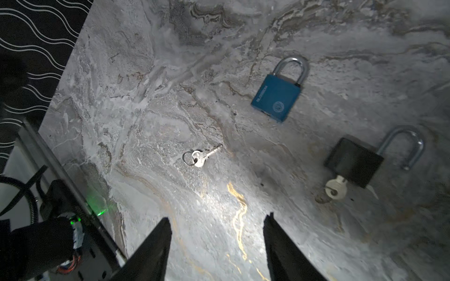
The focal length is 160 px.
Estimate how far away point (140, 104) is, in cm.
24.1
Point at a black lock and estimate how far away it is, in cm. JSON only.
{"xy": [355, 163], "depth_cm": 13.1}
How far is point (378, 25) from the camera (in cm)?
14.4
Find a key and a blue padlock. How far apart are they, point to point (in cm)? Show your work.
Key: at (336, 185), depth ≈ 14.3 cm
Blue padlock: at (275, 97), depth ≈ 15.6 cm
Difference across the image ≈ 9.3 cm
Depth difference = 15.6 − 14.3 = 1.3 cm
Straight-line distance = √(difference across the image² + depth difference²) = √(9.3² + 1.3²) = 9.4 cm
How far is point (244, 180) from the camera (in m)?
0.173
